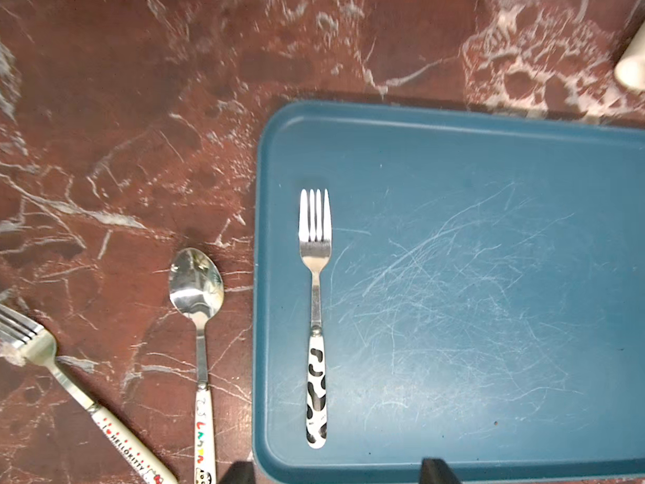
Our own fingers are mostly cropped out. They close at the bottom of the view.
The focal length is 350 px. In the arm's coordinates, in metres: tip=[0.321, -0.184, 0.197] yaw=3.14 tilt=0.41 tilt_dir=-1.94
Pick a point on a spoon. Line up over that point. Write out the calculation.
Spoon: at (195, 279)
Where the gripper would land: (301, 322)
Offset right in the picture ≈ -0.071 m
Offset up in the picture ≈ 0.035 m
Picture right, in the arm's axes = (cos(yaw), sin(yaw)) = (cos(3.14), sin(3.14)) = (-1.000, 0.002)
Picture up, in the arm's axes = (-sin(yaw), cos(yaw)) = (-0.002, -1.000)
Move = offset right × picture right + offset up × picture up = -0.071 × (-1.000, 0.002) + 0.035 × (-0.002, -1.000) = (0.071, -0.035) m
Target = tip + move = (0.321, -0.184) + (0.071, -0.035) = (0.392, -0.219) m
Distance to move = √(0.071² + (-0.035)²) = 0.079 m
Lined up already (within 0.02 m)? 0.079 ≥ 0.02, so no
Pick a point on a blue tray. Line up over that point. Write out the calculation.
Blue tray: at (520, 274)
Where the gripper would land: (301, 322)
Offset right in the picture ≈ 0.175 m
Offset up in the picture ≈ 0.032 m
Picture right, in the arm's axes = (cos(yaw), sin(yaw)) = (cos(3.14), sin(3.14)) = (-1.000, 0.002)
Picture up, in the arm's axes = (-sin(yaw), cos(yaw)) = (-0.002, -1.000)
Move = offset right × picture right + offset up × picture up = 0.175 × (-1.000, 0.002) + 0.032 × (-0.002, -1.000) = (-0.175, -0.032) m
Target = tip + move = (0.321, -0.184) + (-0.175, -0.032) = (0.146, -0.216) m
Distance to move = √((-0.175)² + (-0.032)²) = 0.178 m
Lined up already (within 0.02 m)? 0.178 ≥ 0.02, so no
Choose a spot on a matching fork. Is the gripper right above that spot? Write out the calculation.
Matching fork: at (10, 324)
Where the gripper would land: (301, 322)
Offset right in the picture ≈ -0.201 m
Offset up in the picture ≈ 0.006 m
Picture right, in the arm's axes = (cos(yaw), sin(yaw)) = (cos(3.14), sin(3.14)) = (-1.000, 0.002)
Picture up, in the arm's axes = (-sin(yaw), cos(yaw)) = (-0.002, -1.000)
Move = offset right × picture right + offset up × picture up = -0.201 × (-1.000, 0.002) + 0.006 × (-0.002, -1.000) = (0.201, -0.006) m
Target = tip + move = (0.321, -0.184) + (0.201, -0.006) = (0.522, -0.190) m
Distance to move = √(0.201² + (-0.006)²) = 0.201 m
Lined up (within 0.02 m)? 0.201 ≥ 0.02, so no
